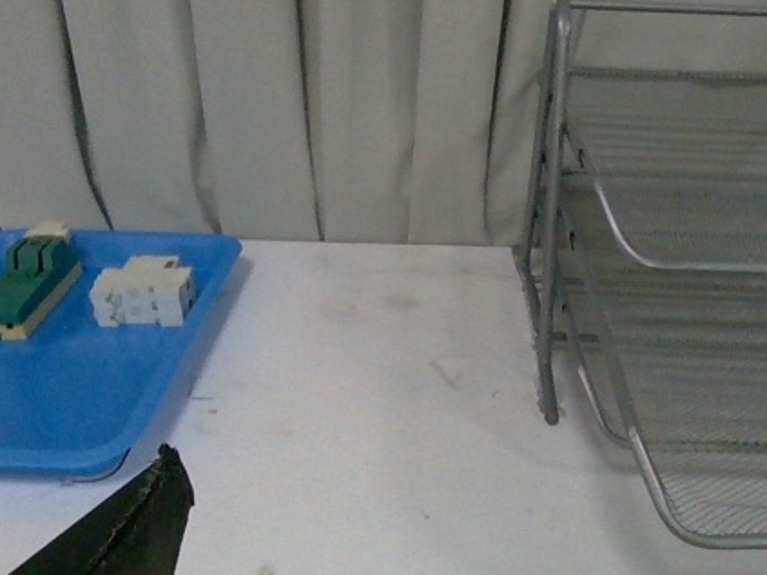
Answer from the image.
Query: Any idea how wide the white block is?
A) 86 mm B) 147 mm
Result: A
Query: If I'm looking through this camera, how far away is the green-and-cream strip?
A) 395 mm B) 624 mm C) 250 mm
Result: B
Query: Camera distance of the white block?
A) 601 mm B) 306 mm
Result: A
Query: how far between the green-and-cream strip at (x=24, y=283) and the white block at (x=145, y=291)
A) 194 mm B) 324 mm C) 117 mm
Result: C
